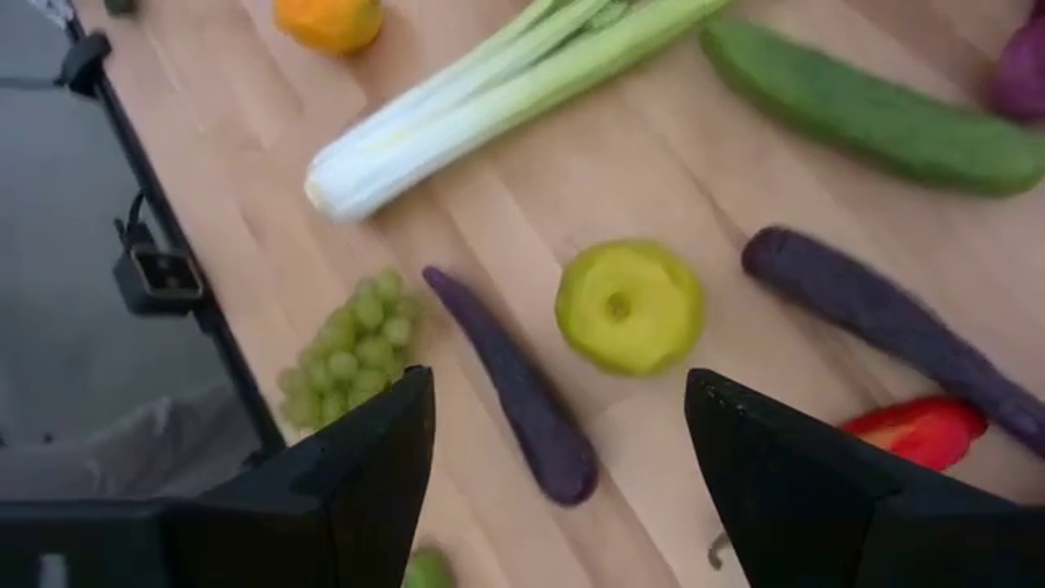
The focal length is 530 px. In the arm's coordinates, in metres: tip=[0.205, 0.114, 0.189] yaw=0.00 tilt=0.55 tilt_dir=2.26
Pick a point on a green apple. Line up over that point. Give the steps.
Green apple: pixel (629, 306)
Spot straight below the gripper: (656, 354)
Offset right in the picture ≈ -0.012 m
Offset up in the picture ≈ 0.022 m
Picture right, in the arm's axes = (cos(yaw), sin(yaw)) = (cos(0.00), sin(0.00)) = (1.000, 0.000)
Picture up, in the arm's axes = (-sin(yaw), cos(yaw)) = (0.000, 1.000)
Move = offset right × picture right + offset up × picture up = -0.012 × (1.000, 0.000) + 0.022 × (0.000, 1.000) = (-0.012, 0.022) m
New position = tip + move = (0.205, 0.114) + (-0.012, 0.022) = (0.193, 0.136) m
Distance to move = √((-0.012)² + 0.022²) = 0.025 m
Lined up before moving (within 0.02 m)? 0.025 ≥ 0.02, so no
